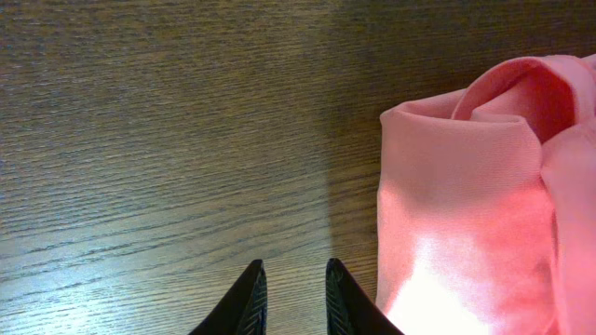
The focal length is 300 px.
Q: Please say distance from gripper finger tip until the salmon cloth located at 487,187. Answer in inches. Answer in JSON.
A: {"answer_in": 2.8}
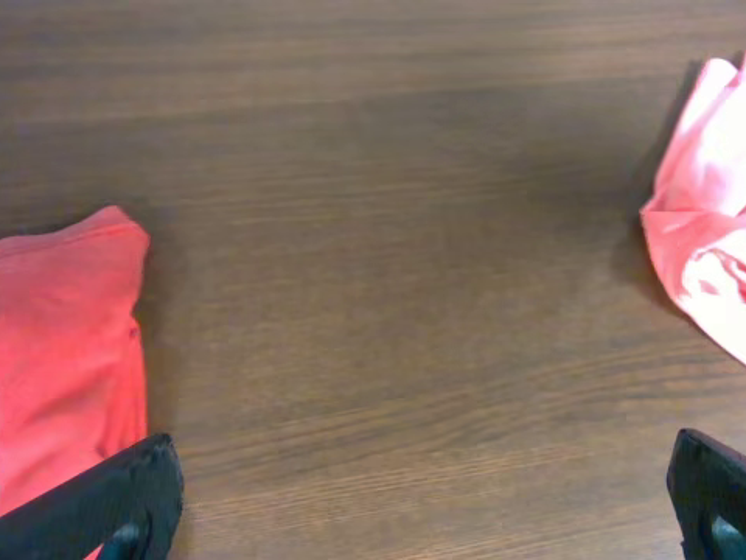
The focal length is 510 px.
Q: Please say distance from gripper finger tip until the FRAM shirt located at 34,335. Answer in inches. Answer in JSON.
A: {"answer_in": 11.3}
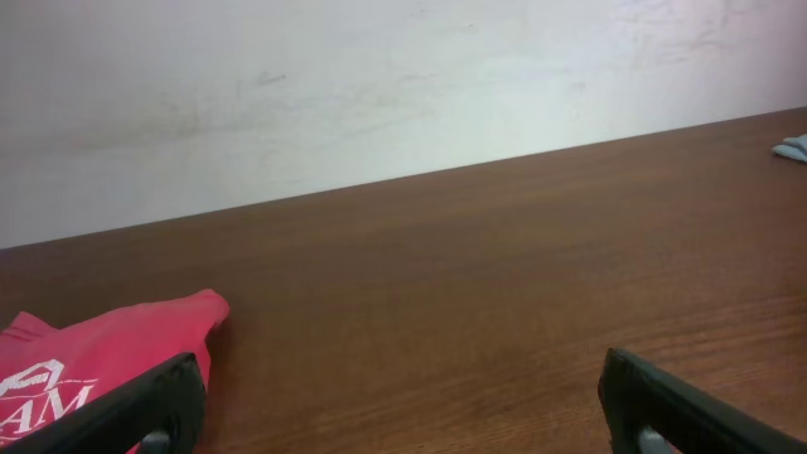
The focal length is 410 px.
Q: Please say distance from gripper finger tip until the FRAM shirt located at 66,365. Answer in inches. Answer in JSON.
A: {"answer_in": 12.5}
